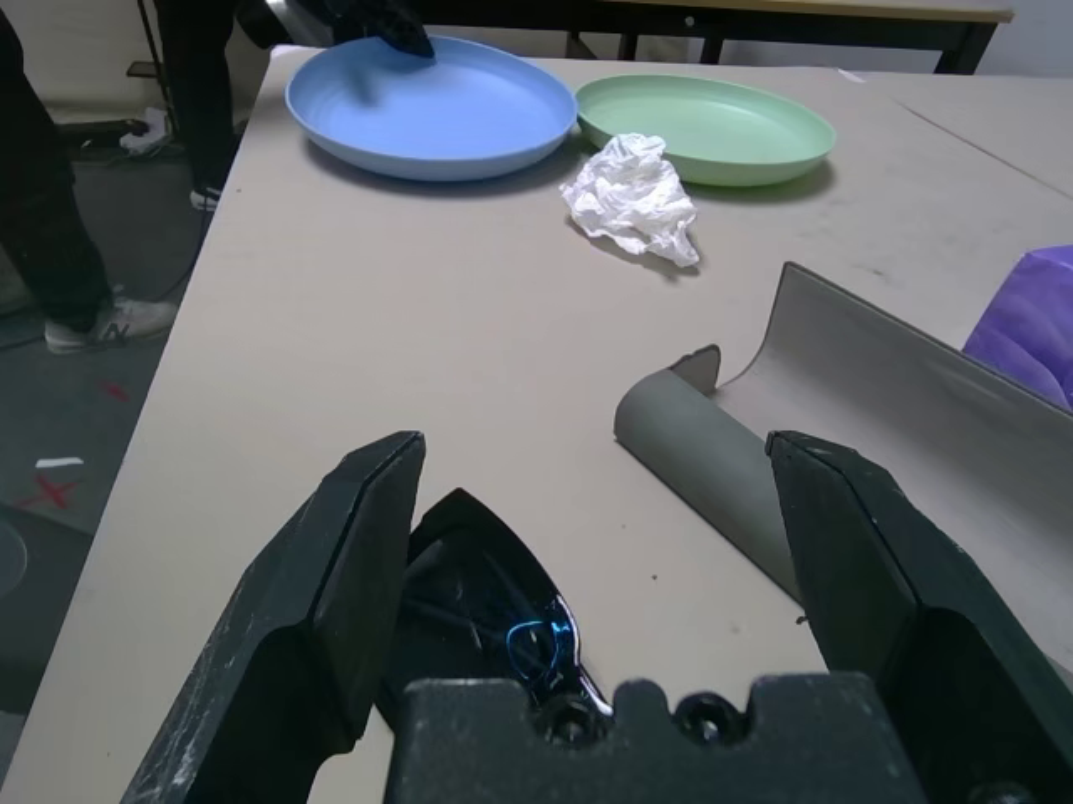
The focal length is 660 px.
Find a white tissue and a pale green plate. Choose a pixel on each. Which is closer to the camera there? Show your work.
White tissue: at (627, 196), depth ≈ 35.2 cm
Pale green plate: at (731, 134), depth ≈ 50.5 cm
Comparison: 35.2 < 50.5
Closer: white tissue
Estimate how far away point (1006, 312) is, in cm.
25.0
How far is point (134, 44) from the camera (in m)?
1.982
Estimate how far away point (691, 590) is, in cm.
20.0
